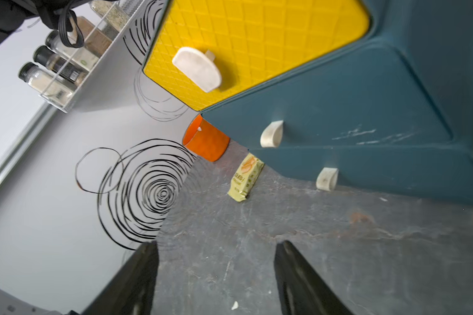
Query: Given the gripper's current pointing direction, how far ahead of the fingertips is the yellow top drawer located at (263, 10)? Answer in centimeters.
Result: 3.9 centimeters
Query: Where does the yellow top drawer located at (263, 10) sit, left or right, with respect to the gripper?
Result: Right
